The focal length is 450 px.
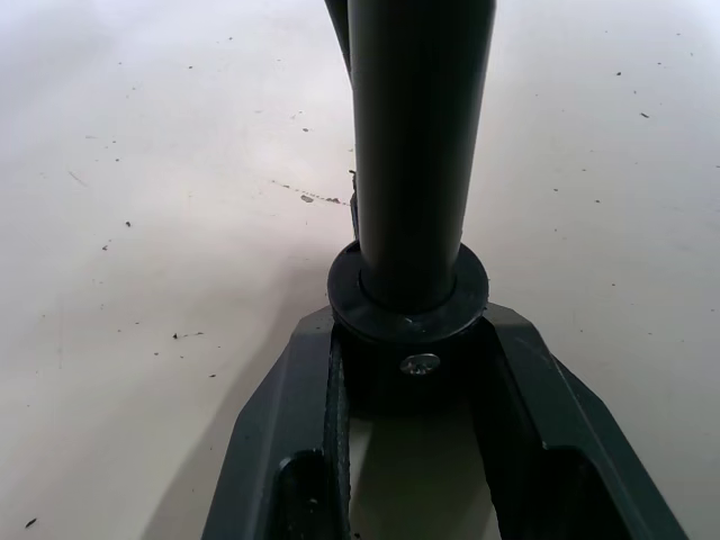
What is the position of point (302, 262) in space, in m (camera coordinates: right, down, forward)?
(-0.016, -0.002, 0.125)

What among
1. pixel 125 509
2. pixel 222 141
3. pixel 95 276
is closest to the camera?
pixel 125 509

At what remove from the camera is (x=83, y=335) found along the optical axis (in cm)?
11.1

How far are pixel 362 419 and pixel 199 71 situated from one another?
0.182 meters

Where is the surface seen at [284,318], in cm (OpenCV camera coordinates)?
(-1.9, 1.3, 11.3)

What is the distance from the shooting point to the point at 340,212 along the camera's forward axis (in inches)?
5.47

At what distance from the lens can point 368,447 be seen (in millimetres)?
90

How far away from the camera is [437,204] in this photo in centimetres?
6.2

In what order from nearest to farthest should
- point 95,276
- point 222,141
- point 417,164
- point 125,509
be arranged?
point 417,164 < point 125,509 < point 95,276 < point 222,141

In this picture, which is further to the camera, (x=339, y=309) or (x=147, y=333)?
(x=147, y=333)

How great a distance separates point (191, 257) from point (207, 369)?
3.8 centimetres

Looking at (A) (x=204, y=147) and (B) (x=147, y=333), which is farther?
(A) (x=204, y=147)

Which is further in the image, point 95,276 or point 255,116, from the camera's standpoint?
point 255,116

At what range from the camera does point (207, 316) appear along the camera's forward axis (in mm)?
114

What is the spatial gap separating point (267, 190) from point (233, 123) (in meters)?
0.046

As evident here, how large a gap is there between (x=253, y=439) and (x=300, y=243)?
0.248 feet

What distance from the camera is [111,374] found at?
0.104m

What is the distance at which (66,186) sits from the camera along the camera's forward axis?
154 mm

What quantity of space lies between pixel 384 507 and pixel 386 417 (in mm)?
17

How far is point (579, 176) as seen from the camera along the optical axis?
6.04 inches

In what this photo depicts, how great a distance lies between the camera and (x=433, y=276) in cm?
7.1

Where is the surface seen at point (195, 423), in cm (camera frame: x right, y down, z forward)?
(-3.6, 3.4, 9.5)

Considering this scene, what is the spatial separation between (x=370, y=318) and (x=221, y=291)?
0.059 meters
